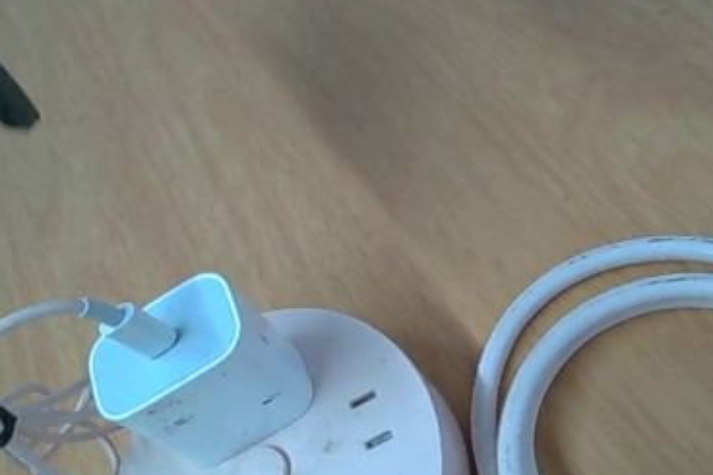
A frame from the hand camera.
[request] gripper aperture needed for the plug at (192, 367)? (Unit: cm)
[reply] I'd say 4.6 centimeters.
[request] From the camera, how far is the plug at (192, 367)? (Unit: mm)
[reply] Roughly 180 millimeters from the viewpoint.
